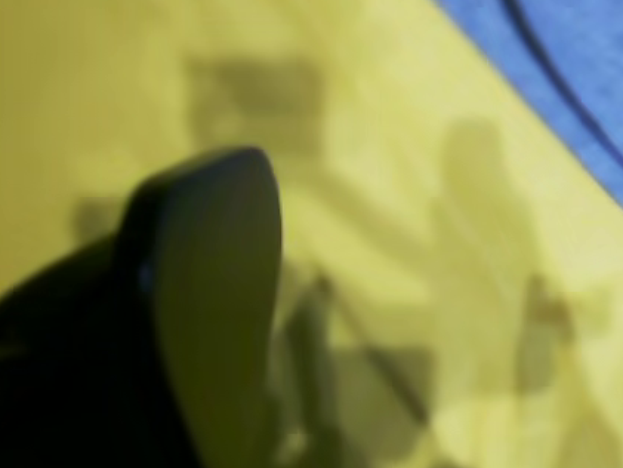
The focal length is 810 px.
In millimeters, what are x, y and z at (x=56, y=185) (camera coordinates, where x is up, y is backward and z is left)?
(13, -254, 70)

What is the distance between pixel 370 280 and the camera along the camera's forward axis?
242mm

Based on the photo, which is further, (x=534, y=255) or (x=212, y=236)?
(x=534, y=255)

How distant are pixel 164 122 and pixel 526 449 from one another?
14.4cm

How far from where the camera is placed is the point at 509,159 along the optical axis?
237mm

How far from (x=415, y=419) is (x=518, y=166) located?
8.3 cm

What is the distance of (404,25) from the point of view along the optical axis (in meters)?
0.242

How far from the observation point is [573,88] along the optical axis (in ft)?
0.766

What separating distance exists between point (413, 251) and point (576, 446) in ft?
0.256

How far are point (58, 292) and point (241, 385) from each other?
0.088 feet

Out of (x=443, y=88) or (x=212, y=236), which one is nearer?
(x=212, y=236)

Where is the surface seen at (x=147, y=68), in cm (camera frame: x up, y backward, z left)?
(4.7, -25.1, 4.5)

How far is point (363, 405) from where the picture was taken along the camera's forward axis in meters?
0.243

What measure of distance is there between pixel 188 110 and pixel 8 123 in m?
0.050

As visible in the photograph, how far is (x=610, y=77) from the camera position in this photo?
23.3cm

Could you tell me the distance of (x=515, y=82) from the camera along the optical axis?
237mm

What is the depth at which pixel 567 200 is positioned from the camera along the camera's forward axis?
0.769 ft

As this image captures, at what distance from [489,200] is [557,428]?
0.239ft

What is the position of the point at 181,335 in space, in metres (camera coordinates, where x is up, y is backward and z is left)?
(-0.010, -0.085, 0.012)

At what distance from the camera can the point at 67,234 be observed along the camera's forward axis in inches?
10.00
